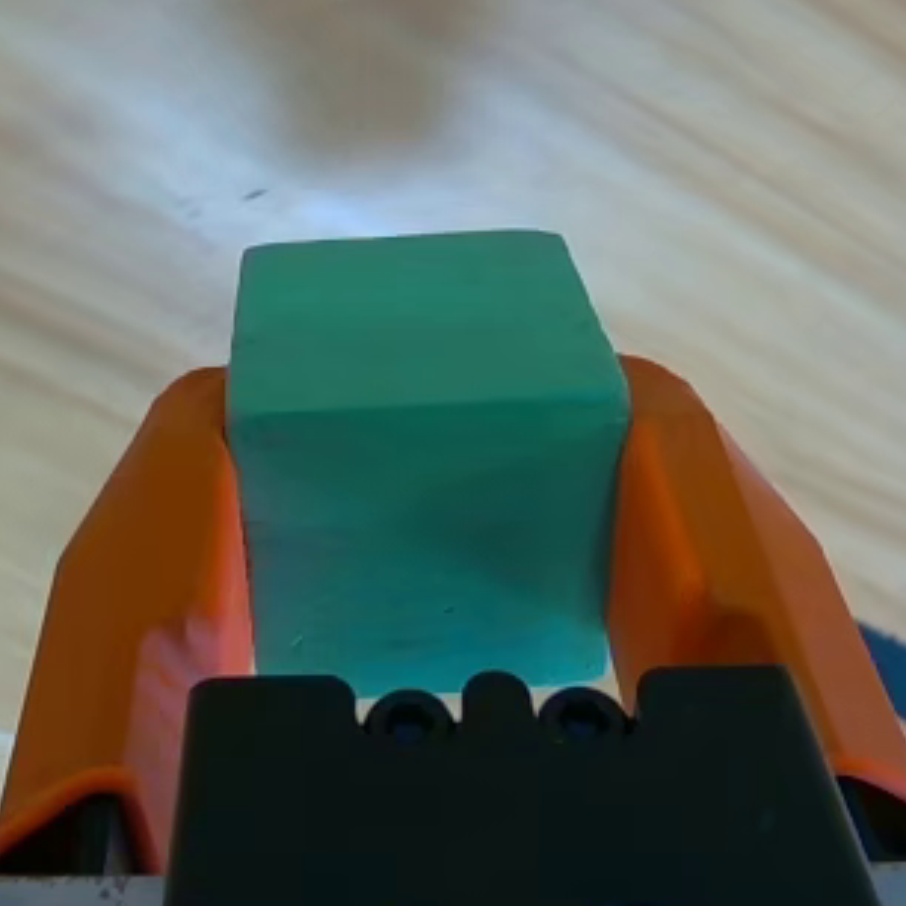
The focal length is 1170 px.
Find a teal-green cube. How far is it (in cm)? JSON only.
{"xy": [424, 418], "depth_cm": 12.0}
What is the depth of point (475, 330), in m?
0.130
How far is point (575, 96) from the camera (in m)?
0.208
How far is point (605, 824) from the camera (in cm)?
7.0
